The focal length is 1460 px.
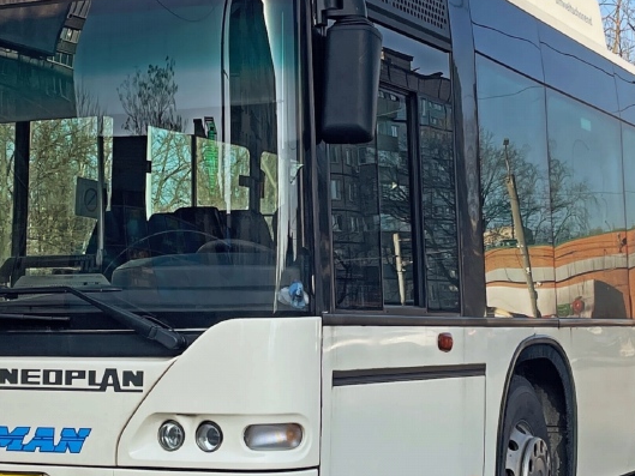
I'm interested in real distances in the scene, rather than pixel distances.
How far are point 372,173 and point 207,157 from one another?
0.87m

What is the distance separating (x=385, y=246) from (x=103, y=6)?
1.57 metres

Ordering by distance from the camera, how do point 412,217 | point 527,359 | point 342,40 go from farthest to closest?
1. point 527,359
2. point 412,217
3. point 342,40

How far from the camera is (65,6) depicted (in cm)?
597

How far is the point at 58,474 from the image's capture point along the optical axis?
18.8 feet

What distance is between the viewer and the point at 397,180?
6478mm

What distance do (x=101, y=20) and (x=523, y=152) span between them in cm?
298

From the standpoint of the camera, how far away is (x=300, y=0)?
226 inches

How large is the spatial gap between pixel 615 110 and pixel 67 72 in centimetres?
508

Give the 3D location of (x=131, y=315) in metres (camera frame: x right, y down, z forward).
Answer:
(-0.71, 0.30, 5.59)

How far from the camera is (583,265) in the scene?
8.84 meters

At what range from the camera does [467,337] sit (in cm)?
697

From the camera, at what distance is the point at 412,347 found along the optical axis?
6427 mm

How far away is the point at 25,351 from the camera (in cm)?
579

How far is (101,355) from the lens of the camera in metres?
5.66

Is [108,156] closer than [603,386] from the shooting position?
Yes

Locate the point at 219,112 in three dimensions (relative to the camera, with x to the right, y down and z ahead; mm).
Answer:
(-383, -491, 5675)

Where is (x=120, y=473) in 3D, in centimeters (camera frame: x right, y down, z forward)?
(-76, 91, 563)

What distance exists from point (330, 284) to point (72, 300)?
1.01 m

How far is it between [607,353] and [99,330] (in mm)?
4341

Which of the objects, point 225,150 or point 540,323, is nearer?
point 225,150

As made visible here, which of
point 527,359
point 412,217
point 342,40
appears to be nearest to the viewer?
point 342,40
